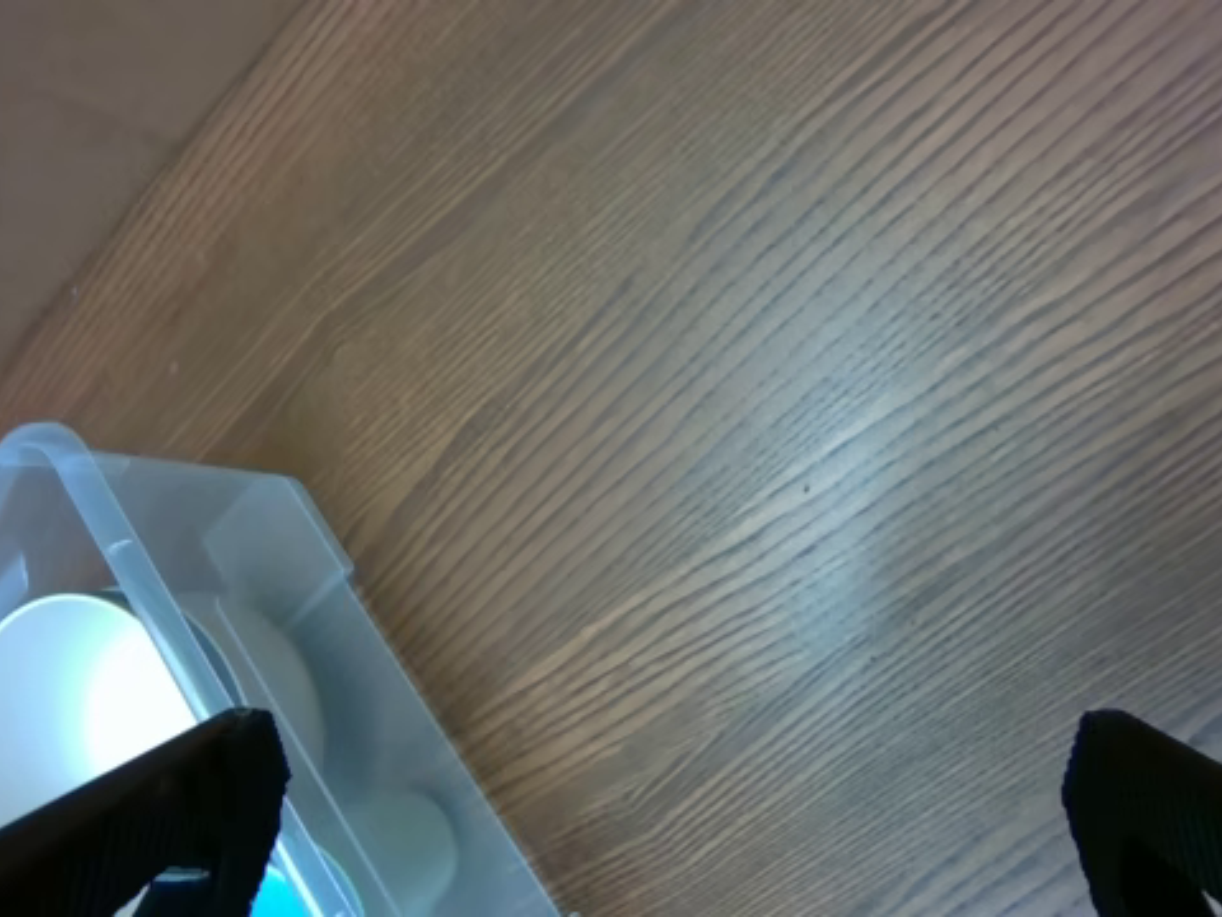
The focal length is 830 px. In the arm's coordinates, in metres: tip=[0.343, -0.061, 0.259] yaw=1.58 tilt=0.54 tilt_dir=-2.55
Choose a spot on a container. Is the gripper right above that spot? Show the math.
Container: at (197, 538)
Going straight down, the gripper lands at: (866, 547)
Error right in the picture ≈ -0.289 m
Error up in the picture ≈ 0.001 m
Picture right, in the arm's axes = (cos(yaw), sin(yaw)) = (cos(1.58), sin(1.58)) = (-0.009, 1.000)
Picture up, in the arm's axes = (-sin(yaw), cos(yaw)) = (-1.000, -0.009)
Move = error right × picture right + error up × picture up = -0.289 × (-0.009, 1.000) + 0.001 × (-1.000, -0.009) = (0.002, -0.289) m
Target = tip + move = (0.343, -0.061) + (0.002, -0.289) = (0.345, -0.350) m
Distance to move = √(0.002² + (-0.289)²) = 0.289 m
Lined up (within 0.02 m)? 0.289 ≥ 0.02, so no
